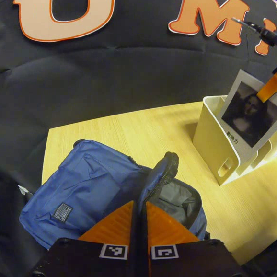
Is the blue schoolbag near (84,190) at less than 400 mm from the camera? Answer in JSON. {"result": true}
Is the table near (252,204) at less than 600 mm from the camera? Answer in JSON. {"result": true}
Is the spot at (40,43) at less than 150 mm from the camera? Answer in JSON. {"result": false}
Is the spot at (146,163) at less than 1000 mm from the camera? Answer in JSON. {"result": true}
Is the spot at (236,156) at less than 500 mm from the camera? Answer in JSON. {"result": true}
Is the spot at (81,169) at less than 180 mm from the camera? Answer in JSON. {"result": false}
